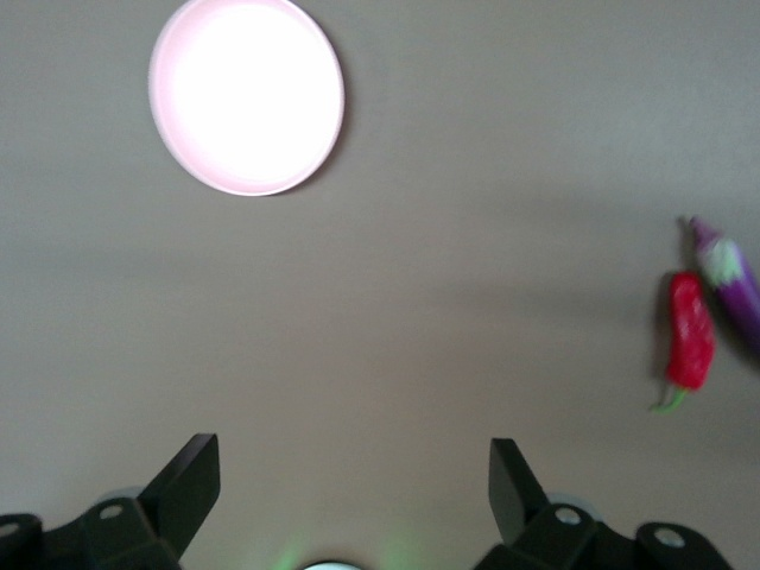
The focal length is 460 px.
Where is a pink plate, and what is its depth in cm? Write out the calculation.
Position in the image: (247, 95)
Endpoints: (150, 98), (344, 98)
Size in the image = 344 - 150 = 194 px
Physical size: about 20.2 cm
Depth = focal length * physical size / size in the image = 460 * 20.2 / 194 = 47.9 cm
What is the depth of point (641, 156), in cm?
47.6
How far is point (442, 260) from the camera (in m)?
0.523
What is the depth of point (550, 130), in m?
0.475
